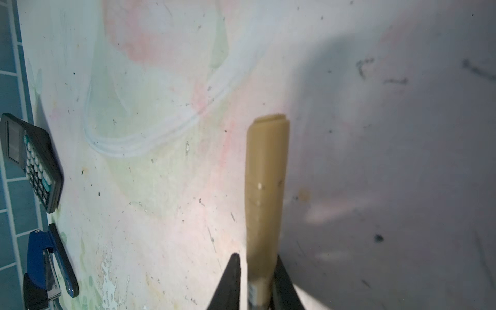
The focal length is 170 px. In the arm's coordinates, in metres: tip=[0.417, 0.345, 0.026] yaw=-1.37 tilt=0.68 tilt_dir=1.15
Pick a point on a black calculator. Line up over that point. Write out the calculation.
Black calculator: pixel (45, 176)
Going straight down, the gripper lands at: (258, 253)
Gap right in the image ~ -0.393 m
Gap up in the image ~ 0.013 m
Image right, in the arm's axes = (cos(yaw), sin(yaw)) = (cos(-1.37), sin(-1.37)) = (0.199, -0.980)
Image up, in the arm's axes = (-sin(yaw), cos(yaw)) = (0.980, 0.199)
Move = gap right * image right + gap up * image up = -0.393 * (0.199, -0.980) + 0.013 * (0.980, 0.199) = (-0.065, 0.388) m
New position = tip + move = (0.417, 0.345) + (-0.065, 0.388) = (0.352, 0.733) m
Distance to move = sqrt((-0.065)**2 + 0.388**2) = 0.393 m
Lined up to begin with (within 0.02 m)? 0.393 >= 0.02, so no
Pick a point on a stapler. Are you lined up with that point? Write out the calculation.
Stapler: pixel (47, 291)
Going straight down, the gripper lands at: (258, 253)
Gap right in the image ~ -0.407 m
Gap up in the image ~ -0.176 m
Image right, in the arm's axes = (cos(yaw), sin(yaw)) = (cos(-1.37), sin(-1.37)) = (0.199, -0.980)
Image up, in the arm's axes = (-sin(yaw), cos(yaw)) = (0.980, 0.199)
Move = gap right * image right + gap up * image up = -0.407 * (0.199, -0.980) + (-0.176) * (0.980, 0.199) = (-0.253, 0.364) m
New position = tip + move = (0.417, 0.345) + (-0.253, 0.364) = (0.164, 0.709) m
Distance to move = sqrt((-0.253)**2 + 0.364**2) = 0.443 m
Lined up (within 0.02 m)? 0.443 >= 0.02, so no
